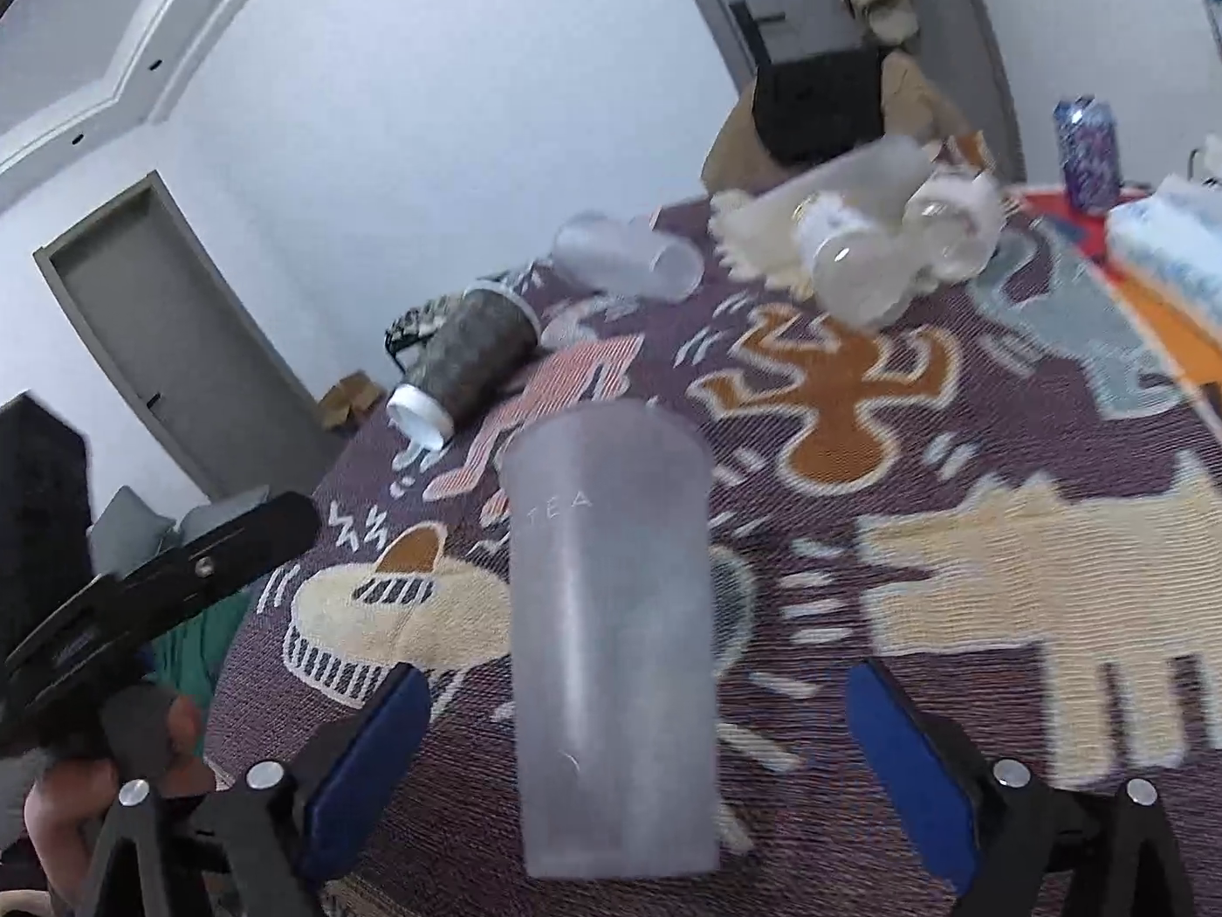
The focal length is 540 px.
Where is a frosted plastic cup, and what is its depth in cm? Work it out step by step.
Location: (603, 485)
Edge pixels: (510, 640), (711, 637)
Size in pixels = √((711 - 510)² + (640 - 637)²) = 201 px
Physical size ≈ 6.3 cm
Distance from the camera = focal length · physical size / size in pixels = 540 · 6.3 / 201 = 16.9 cm
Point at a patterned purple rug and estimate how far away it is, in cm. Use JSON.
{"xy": [986, 497], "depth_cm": 19.0}
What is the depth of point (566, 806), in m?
0.129
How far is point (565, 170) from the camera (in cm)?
157.8
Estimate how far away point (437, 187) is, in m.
1.673
